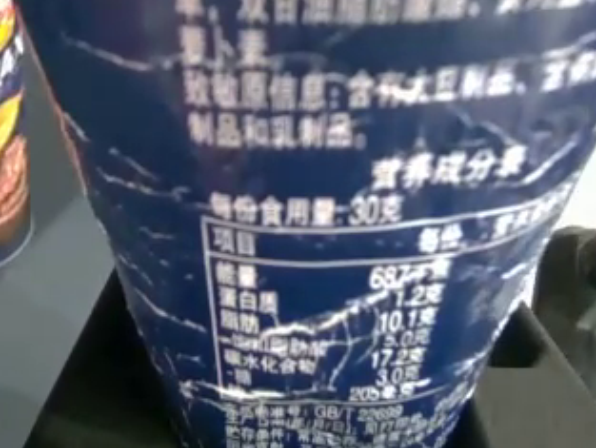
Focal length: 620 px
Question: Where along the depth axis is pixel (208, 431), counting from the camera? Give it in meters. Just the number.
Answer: 0.071

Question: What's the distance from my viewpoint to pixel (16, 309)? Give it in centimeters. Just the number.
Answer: 31.2

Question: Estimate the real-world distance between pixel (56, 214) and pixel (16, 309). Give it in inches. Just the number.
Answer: 2.7

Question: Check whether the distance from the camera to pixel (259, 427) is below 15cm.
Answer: Yes.

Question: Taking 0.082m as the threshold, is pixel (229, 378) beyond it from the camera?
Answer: No.

